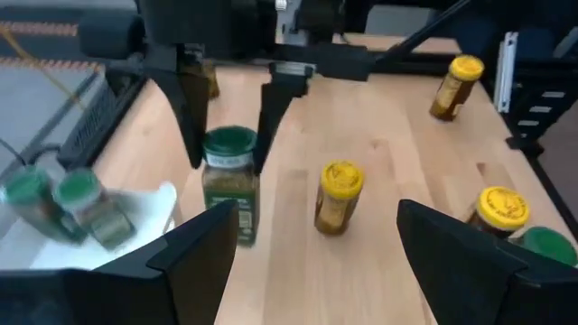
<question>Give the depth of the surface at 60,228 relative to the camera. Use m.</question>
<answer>0.346 meters</answer>
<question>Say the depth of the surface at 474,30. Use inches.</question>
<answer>26.1 inches</answer>
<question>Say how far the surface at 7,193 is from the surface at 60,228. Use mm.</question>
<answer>67 millimeters</answer>
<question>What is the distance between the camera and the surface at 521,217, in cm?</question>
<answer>29.9 centimeters</answer>
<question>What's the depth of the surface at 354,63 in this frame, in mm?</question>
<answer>173 millimeters</answer>
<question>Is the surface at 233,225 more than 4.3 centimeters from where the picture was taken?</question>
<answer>yes</answer>
